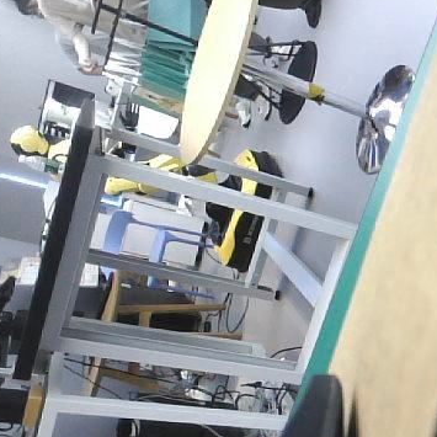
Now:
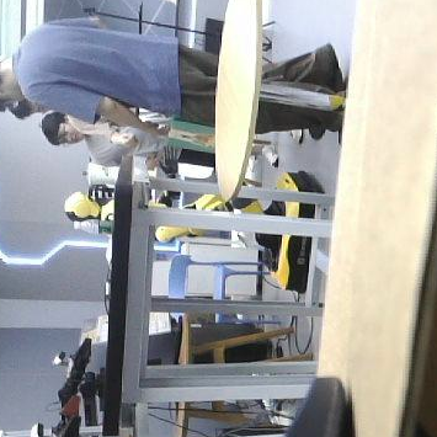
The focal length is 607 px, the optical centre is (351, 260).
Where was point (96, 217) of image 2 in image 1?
[43, 154]
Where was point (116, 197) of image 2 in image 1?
[73, 138]
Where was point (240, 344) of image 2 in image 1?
[168, 311]
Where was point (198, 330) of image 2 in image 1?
[127, 290]
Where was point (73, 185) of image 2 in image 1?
[24, 117]
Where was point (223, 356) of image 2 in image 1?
[148, 320]
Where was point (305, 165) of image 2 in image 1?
[269, 147]
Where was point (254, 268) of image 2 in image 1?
[196, 239]
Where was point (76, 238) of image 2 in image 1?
[15, 172]
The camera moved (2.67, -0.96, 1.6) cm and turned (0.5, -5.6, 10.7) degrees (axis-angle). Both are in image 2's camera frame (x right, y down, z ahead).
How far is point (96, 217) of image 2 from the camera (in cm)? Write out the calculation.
Same point in image 1: (43, 154)
Lens distortion: small
Corrected for the turn = (43, 154) rotated by (-0.5, 5.6, -10.7) degrees = (101, 215)
Parallax in x = 101 - 96 = 5 px, too small to triangulate
Estimated depth ≈ 323.1 cm
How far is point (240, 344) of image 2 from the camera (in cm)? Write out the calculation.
Same point in image 1: (168, 311)
Lens distortion: small
Corrected for the turn = (168, 311) rotated by (-0.5, 5.6, -10.7) degrees = (243, 342)
Parallax in x = 243 - 240 = 3 px, too small to triangulate
Estimated depth ≈ 419.8 cm
